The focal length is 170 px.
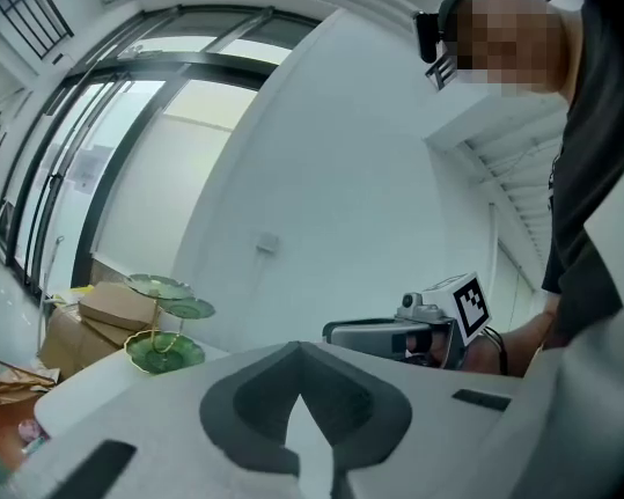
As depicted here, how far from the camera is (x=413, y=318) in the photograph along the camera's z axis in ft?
0.649

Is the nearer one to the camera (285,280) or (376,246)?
(285,280)

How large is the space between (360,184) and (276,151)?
0.484 metres

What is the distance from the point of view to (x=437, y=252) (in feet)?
3.510

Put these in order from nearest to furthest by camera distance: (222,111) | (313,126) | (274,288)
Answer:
(274,288) → (313,126) → (222,111)

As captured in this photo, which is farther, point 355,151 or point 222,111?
point 222,111

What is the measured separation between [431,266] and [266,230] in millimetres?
1045

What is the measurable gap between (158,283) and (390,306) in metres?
1.056

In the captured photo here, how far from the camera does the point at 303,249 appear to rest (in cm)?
82.5

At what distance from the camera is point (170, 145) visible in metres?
0.958

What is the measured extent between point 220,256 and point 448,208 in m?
1.537

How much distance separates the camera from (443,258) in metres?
1.090

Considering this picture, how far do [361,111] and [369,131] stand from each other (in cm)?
16.8

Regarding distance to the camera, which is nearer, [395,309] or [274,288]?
[274,288]

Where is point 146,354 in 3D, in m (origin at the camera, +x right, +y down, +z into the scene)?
(-0.480, 0.309, 0.333)

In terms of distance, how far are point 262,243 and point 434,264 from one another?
3.583 feet

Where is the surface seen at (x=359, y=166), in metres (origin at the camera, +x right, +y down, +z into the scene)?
(0.274, -0.475, 0.943)

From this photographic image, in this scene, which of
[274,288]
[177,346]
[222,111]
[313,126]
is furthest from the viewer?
[222,111]

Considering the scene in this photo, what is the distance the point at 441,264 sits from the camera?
3.541ft

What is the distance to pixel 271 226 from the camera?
792 mm

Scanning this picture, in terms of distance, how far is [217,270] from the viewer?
2.335ft

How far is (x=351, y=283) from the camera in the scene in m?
0.878

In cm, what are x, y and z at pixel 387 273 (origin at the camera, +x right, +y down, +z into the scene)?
(42.0, 13.3, 94.0)
